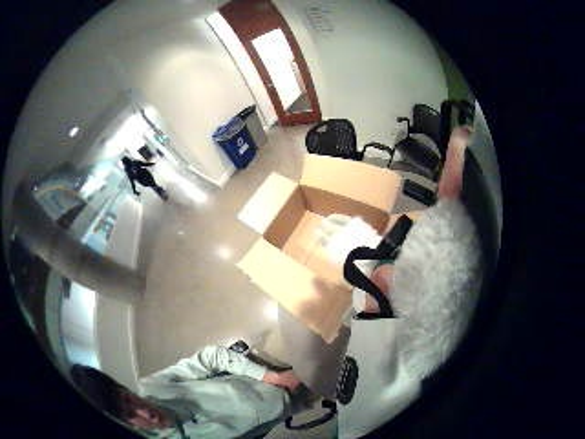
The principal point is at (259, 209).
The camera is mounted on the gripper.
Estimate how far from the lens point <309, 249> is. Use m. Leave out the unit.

0.49

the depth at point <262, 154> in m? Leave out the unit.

2.42

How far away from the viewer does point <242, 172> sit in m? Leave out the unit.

2.33

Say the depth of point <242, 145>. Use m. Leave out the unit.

2.22

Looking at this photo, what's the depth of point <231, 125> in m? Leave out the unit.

2.00

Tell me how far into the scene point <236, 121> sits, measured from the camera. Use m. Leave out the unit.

2.01

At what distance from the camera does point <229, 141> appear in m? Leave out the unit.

2.04

